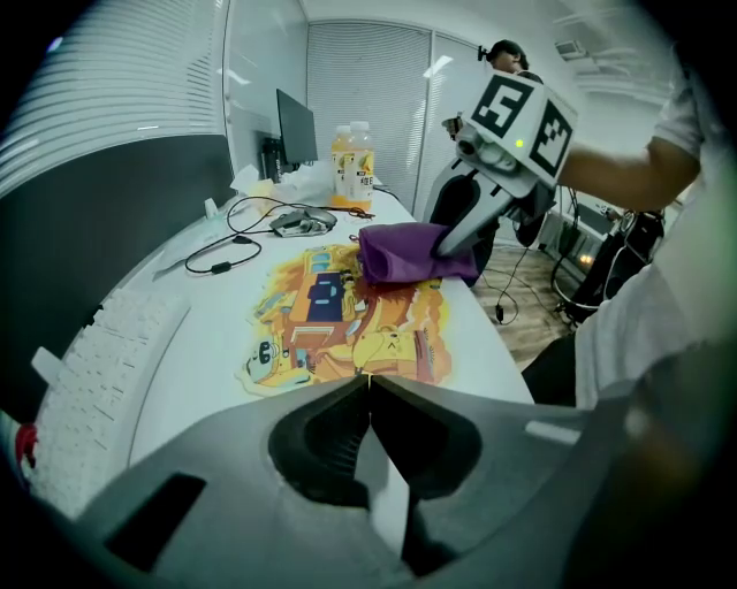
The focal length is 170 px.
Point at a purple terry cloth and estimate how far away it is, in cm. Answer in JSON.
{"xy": [395, 252], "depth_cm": 17.5}
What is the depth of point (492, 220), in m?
0.141
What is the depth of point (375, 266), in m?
0.174
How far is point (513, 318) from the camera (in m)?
1.218
